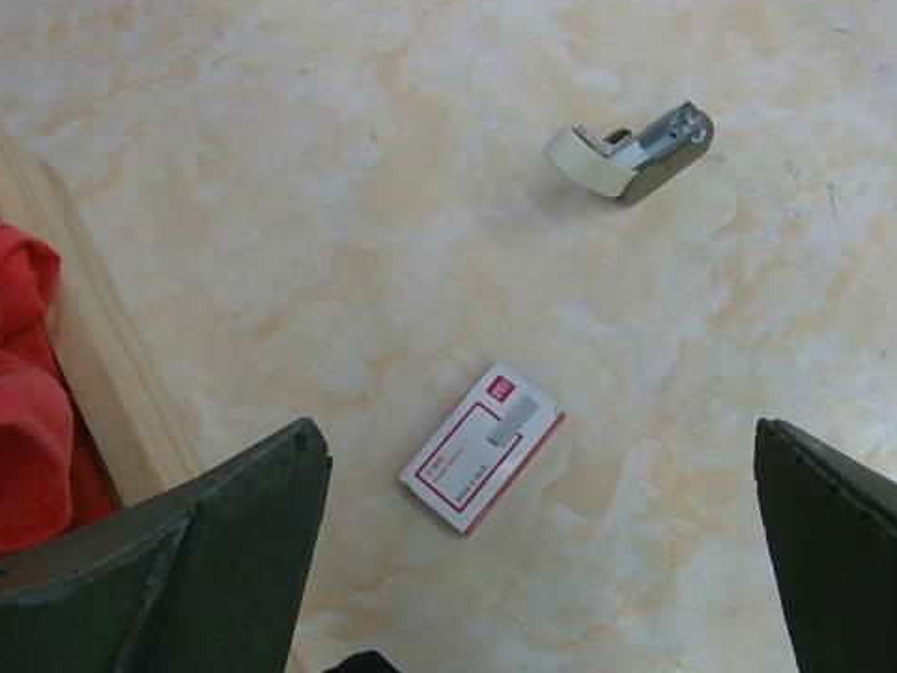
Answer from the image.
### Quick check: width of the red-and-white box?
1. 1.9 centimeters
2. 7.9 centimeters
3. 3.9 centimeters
3

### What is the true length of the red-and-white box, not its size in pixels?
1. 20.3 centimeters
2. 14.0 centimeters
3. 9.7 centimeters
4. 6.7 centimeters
4

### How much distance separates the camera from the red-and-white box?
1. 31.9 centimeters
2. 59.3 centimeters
1

